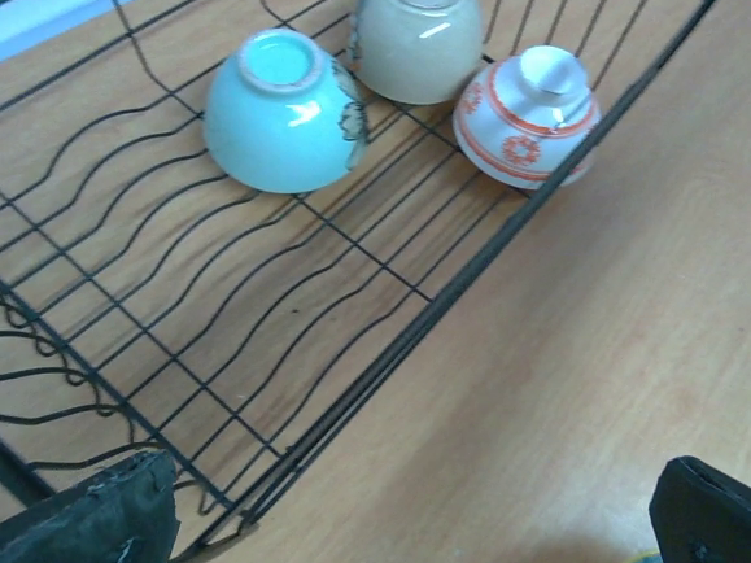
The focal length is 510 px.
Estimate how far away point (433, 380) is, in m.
0.339
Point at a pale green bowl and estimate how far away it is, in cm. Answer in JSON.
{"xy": [279, 113], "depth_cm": 31.9}
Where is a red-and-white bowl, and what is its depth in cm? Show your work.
Pixel: (525, 119)
Endpoints: (478, 166), (574, 56)
Apparent size = sqrt((574 - 478)**2 + (166 - 56)**2) = 146 px
True size ~ 9.9 cm
Depth = focal length * true size / apparent size = 510 * 9.9 / 146 = 34.6 cm
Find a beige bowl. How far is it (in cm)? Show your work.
Pixel: (415, 49)
Endpoints: (349, 51), (481, 51)
Apparent size = 481 - 349 = 132 px
True size ~ 10.2 cm
Depth = focal length * true size / apparent size = 510 * 10.2 / 132 = 39.4 cm
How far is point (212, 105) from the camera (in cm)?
33.0
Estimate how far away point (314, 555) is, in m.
0.289
